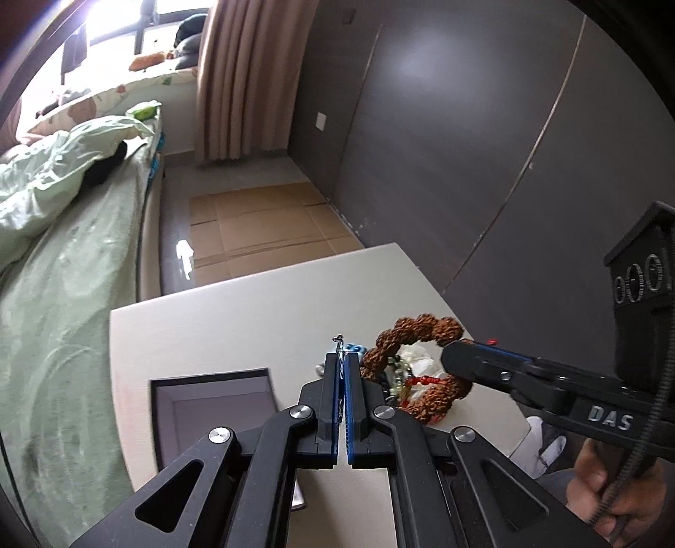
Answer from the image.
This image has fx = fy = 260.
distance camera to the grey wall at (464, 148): 559 millimetres.
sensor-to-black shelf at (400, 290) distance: Black shelf not found.
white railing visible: No.
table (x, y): (253, 308)
